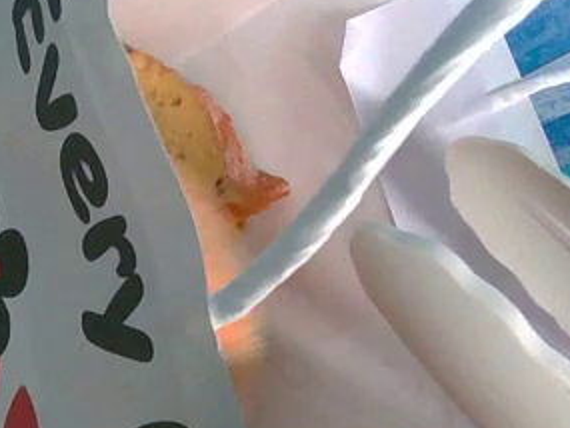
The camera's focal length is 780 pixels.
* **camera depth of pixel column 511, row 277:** 22.2cm
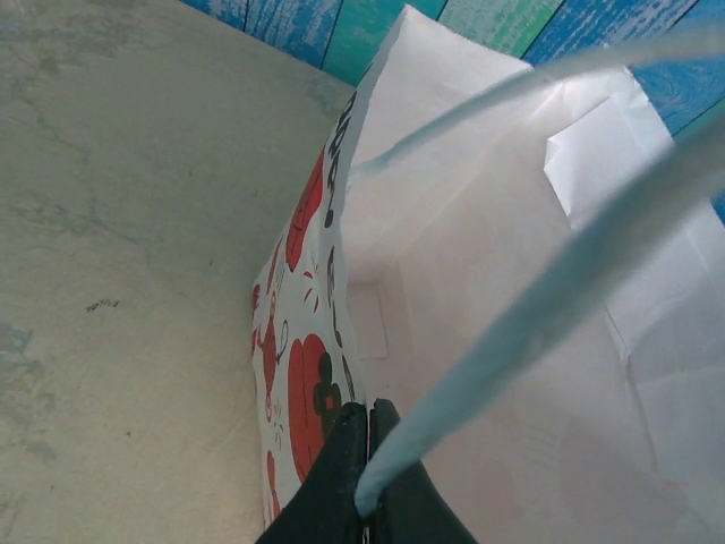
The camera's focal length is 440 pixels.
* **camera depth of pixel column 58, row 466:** 27.6cm
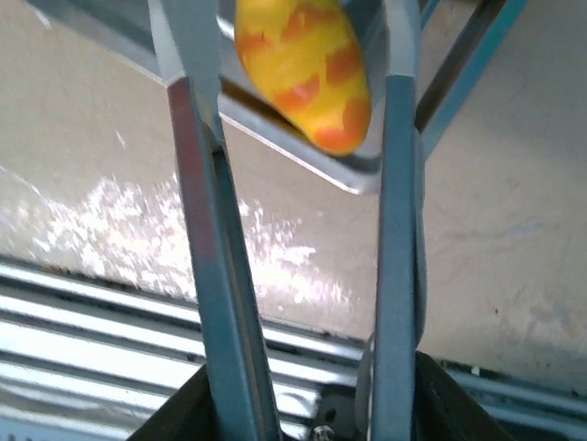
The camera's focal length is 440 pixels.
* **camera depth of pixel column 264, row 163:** 27.0cm
